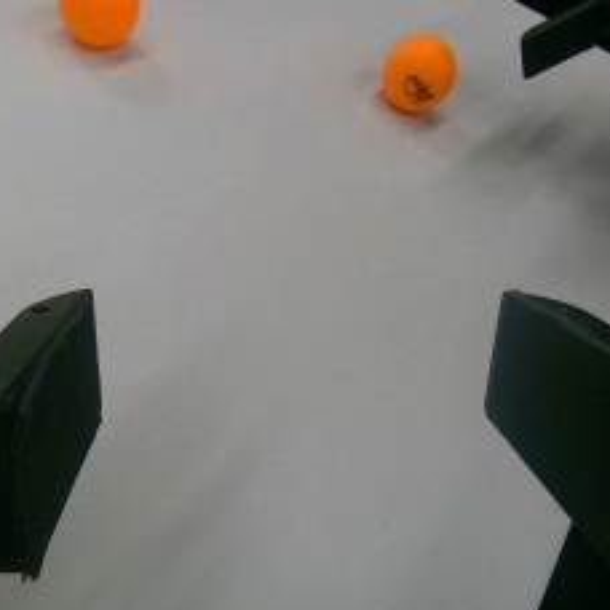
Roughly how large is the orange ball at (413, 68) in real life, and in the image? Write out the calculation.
Actual span ≈ 3.8 cm
Edge pixels: (394, 49), (443, 98)
Span in the image = √((443 - 394)² + (98 - 49)²) = 69 px
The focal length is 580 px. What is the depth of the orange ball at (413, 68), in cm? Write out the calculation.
Depth = focal length × actual span / span in the image = 580 × 3.8 / 69 = 31.9 cm
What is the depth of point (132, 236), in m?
0.229
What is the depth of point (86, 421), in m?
0.094
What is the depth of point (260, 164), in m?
0.276
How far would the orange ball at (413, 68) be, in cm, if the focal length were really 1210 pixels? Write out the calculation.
Depth = focal length × actual span / span in the image = 1210 × 3.8 / 69 = 66.6 cm
